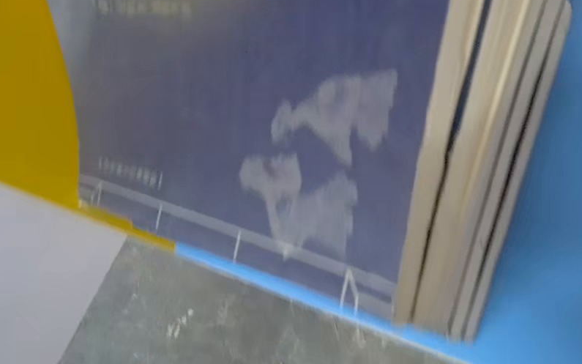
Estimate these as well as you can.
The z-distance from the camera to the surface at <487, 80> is 14 centimeters.
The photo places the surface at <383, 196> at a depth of 13 centimeters.
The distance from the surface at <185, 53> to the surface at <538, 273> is 15 centimeters.
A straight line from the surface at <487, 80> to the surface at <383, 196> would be 4 centimeters long.
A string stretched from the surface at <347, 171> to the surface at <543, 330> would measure 8 centimeters.
